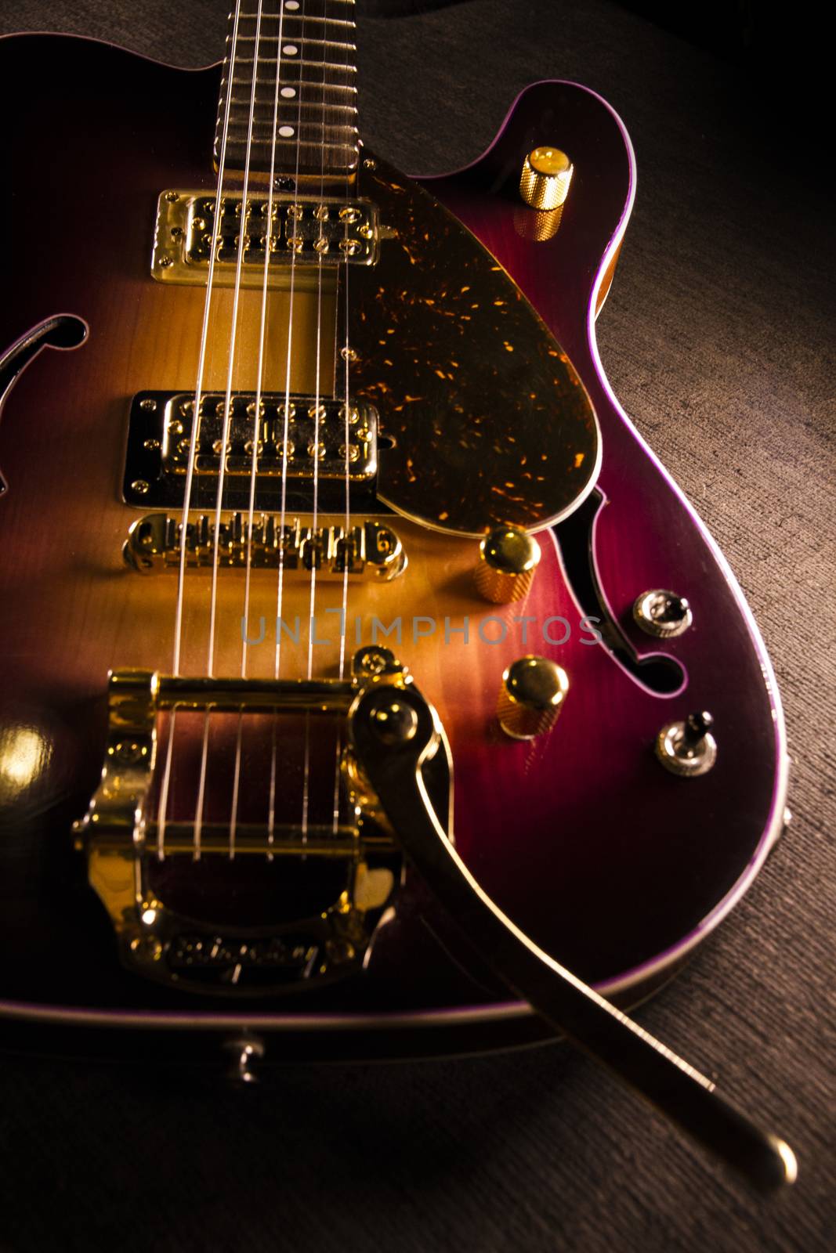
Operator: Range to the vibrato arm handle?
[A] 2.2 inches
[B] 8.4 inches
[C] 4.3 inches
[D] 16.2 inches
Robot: D
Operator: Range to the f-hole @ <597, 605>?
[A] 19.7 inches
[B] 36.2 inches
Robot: A
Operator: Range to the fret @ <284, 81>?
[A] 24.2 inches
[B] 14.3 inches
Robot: A
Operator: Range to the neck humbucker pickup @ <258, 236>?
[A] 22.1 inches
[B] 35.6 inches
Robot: A
